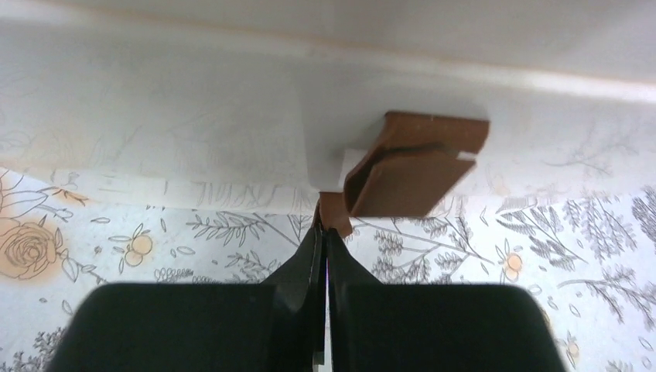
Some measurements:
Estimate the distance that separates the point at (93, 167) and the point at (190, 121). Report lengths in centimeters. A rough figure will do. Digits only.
4

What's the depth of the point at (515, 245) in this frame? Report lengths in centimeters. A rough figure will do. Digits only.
21

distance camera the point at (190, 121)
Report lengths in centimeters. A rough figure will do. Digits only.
7

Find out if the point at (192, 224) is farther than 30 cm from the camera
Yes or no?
No.

